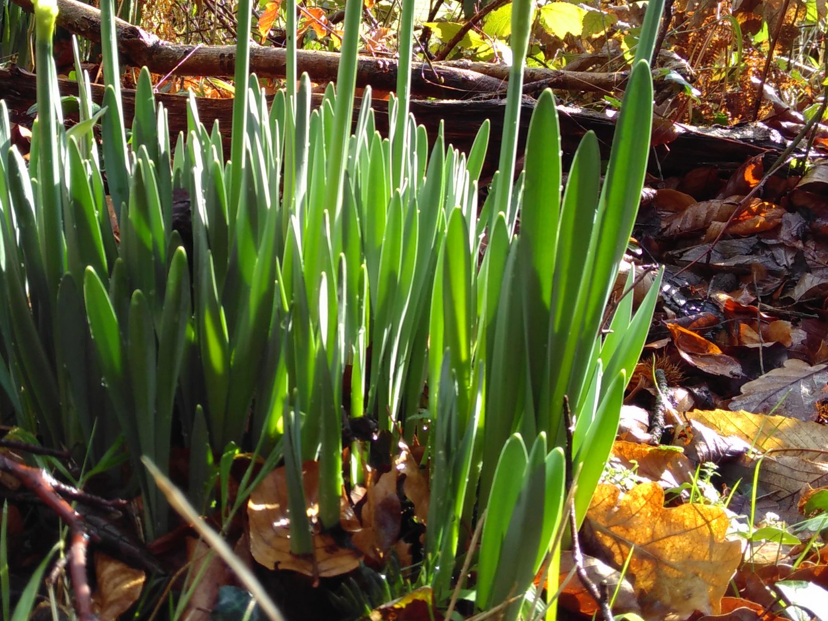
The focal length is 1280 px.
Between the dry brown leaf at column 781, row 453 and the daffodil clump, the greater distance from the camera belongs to the dry brown leaf.
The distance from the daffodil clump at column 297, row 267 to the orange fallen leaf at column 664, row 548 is 19.1 cm.
